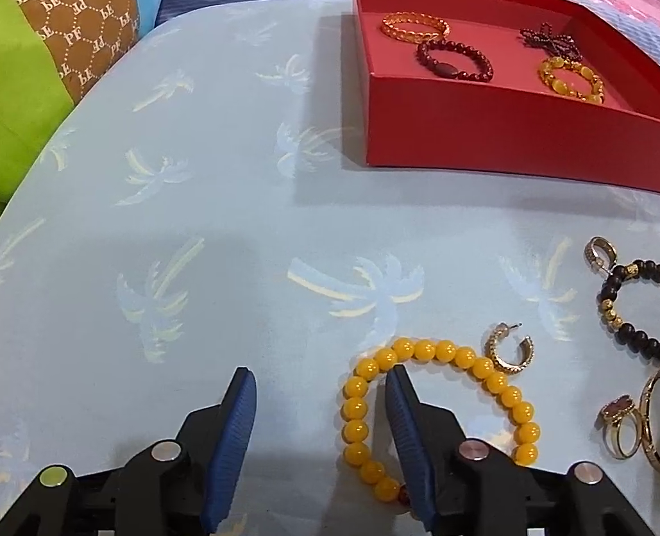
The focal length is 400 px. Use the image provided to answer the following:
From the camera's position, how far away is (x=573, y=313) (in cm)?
13.9

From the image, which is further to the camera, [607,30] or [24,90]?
[607,30]

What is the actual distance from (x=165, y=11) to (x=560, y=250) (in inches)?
20.63

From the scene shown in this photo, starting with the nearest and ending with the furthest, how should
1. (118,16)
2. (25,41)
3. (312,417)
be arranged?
(312,417)
(25,41)
(118,16)

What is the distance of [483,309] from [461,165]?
76 millimetres

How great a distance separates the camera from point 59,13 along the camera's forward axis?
0.21 meters

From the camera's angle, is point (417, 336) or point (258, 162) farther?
point (258, 162)

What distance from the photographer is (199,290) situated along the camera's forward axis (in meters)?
0.15

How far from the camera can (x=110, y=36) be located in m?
0.27

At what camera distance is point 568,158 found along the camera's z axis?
6.61 inches

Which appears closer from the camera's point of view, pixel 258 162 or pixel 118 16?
pixel 258 162

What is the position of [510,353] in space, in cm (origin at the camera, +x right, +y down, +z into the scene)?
(6.6, 3.1, 13.2)

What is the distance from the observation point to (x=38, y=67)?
8.05 inches

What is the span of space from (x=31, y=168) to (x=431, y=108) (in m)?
0.24

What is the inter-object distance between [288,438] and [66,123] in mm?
263

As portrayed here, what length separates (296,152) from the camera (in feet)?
0.63

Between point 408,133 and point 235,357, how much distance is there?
118 millimetres

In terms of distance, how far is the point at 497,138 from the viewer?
0.16 metres

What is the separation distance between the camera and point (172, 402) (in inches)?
4.81

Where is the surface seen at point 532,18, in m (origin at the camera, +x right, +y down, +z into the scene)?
(0.205, -0.249, 0.299)

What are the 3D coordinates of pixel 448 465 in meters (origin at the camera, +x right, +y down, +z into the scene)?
(0.026, 0.042, 0.075)

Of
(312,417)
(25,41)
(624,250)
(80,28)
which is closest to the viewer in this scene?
(312,417)

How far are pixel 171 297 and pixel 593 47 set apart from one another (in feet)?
1.34
